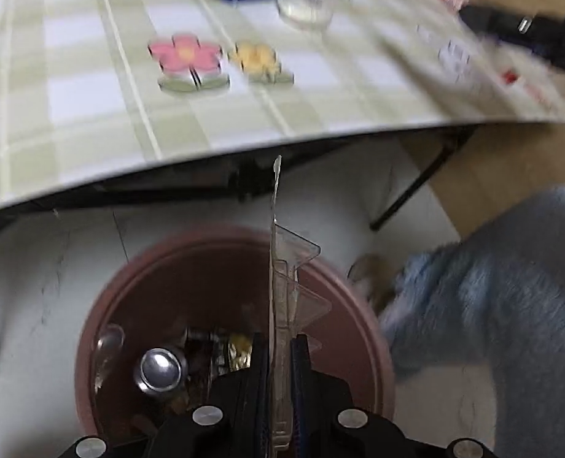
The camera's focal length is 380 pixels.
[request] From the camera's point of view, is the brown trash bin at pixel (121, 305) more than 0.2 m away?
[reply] Yep.
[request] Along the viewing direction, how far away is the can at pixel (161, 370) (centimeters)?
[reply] 38.8 cm.
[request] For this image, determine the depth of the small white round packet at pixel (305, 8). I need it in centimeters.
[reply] 23.8 cm.
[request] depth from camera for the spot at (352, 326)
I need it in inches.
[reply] 13.4 in.
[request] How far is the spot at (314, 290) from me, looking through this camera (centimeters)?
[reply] 35.0 cm.
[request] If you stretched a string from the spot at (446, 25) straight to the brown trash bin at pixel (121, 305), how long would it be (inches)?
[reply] 18.5 in.
